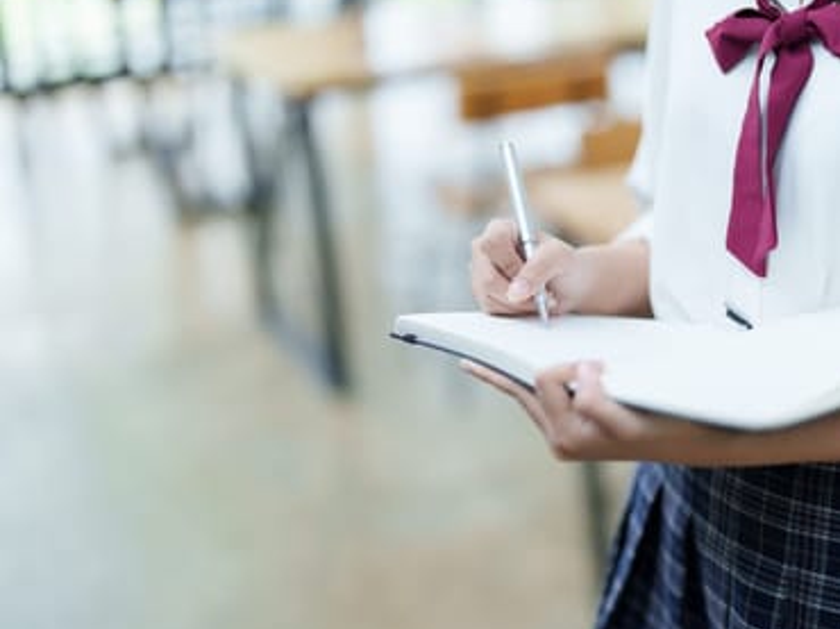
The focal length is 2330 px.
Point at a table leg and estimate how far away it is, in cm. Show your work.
Location: (323, 250)
Edge pixels: (303, 101), (341, 389)
Span in pixels = sqrt((341 - 303)^2 + (389 - 101)^2) = 290 px
Real span: about 59.6 cm
Depth = focal length * real span / span in pixels = 2330 * 59.6 / 290 = 478.9 cm
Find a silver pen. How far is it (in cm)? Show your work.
Location: (523, 216)
Edge pixels: (505, 141), (546, 321)
Span in pixels = sqrt((546 - 505)^2 + (321 - 141)^2) = 185 px
Real span: about 14.4 cm
Depth = focal length * real span / span in pixels = 2330 * 14.4 / 185 = 181.4 cm
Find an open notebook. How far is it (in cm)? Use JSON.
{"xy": [702, 357], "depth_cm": 163.9}
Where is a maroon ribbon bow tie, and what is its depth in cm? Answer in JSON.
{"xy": [788, 85], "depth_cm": 166.7}
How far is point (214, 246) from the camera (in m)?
5.957
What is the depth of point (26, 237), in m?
6.113
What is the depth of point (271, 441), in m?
4.476
